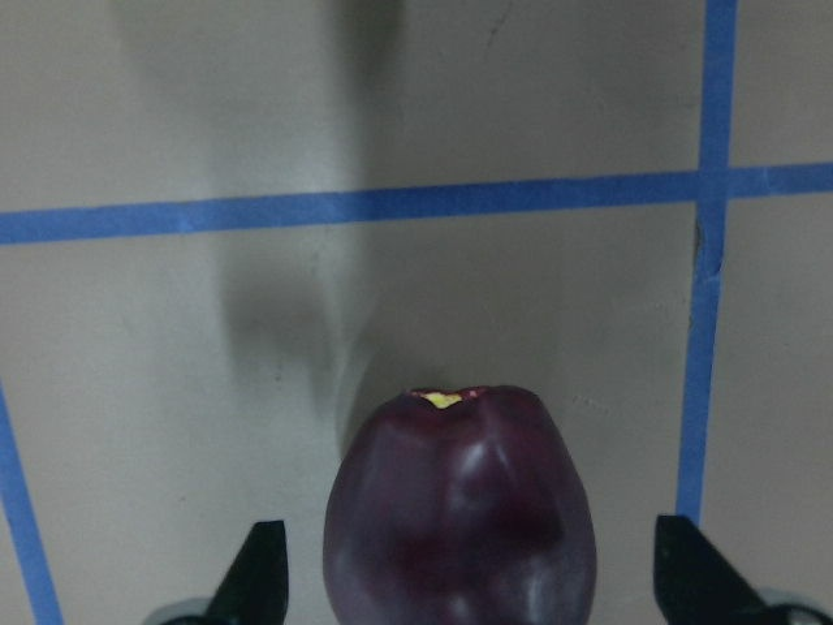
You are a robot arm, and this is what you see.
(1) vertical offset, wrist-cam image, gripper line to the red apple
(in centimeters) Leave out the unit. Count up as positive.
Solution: 0.2
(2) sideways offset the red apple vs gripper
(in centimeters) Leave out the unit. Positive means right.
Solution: -0.2
